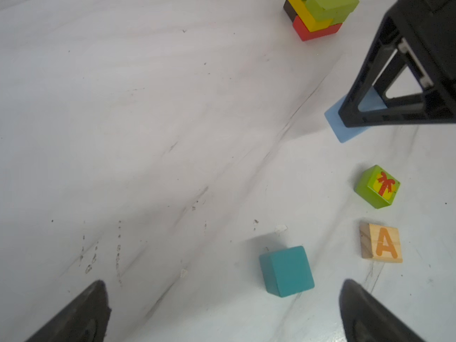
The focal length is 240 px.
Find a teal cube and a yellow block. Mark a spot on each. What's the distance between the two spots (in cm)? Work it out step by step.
Teal cube: pixel (285, 267), depth ~ 18.4 cm
Yellow block: pixel (313, 25), depth ~ 29.9 cm
Gap in the image plane ~ 24.4 cm
Depth gap = 29.9 - 18.4 = 11.5 cm
Distance = sqrt(gap in the image plane**2 + depth gap**2) = sqrt(24.4**2 + 11.5**2) = 27.0 cm
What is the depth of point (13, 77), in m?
0.24
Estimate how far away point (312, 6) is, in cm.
28.8
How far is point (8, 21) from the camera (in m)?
0.26
